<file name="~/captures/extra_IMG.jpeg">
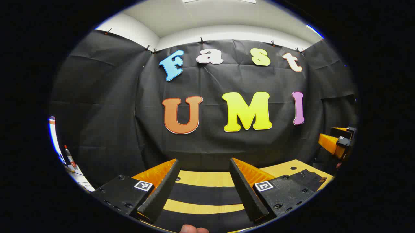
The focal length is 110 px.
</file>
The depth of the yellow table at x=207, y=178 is 56.3 cm.
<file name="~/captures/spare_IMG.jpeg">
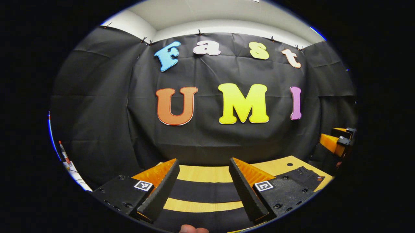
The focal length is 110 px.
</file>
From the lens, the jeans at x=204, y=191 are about 34.5 cm away.
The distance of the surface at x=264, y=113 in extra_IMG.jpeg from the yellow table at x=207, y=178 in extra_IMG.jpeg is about 61.8 cm.
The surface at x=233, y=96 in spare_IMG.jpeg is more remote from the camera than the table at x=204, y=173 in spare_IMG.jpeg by 9.3 cm.
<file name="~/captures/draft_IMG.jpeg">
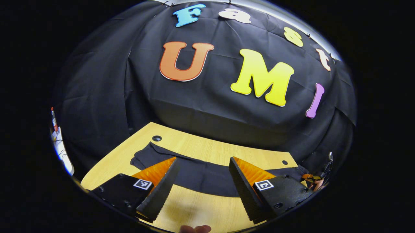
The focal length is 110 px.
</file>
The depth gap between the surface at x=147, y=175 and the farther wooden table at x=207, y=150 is 45.1 cm.
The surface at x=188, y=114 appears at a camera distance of 60.9 cm.
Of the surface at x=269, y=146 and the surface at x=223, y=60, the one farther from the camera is the surface at x=269, y=146.
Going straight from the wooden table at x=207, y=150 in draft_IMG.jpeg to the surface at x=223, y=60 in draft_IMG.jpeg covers 55.8 cm.
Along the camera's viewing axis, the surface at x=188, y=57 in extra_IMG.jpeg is 68.3 cm out.
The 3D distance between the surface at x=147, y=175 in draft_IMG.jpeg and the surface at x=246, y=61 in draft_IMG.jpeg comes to 61.5 cm.
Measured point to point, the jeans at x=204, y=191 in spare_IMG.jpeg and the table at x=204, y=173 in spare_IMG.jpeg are 18.0 cm apart.
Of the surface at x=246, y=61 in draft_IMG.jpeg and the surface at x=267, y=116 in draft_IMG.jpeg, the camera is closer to the surface at x=246, y=61 in draft_IMG.jpeg.
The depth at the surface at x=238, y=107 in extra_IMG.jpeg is 64.6 cm.
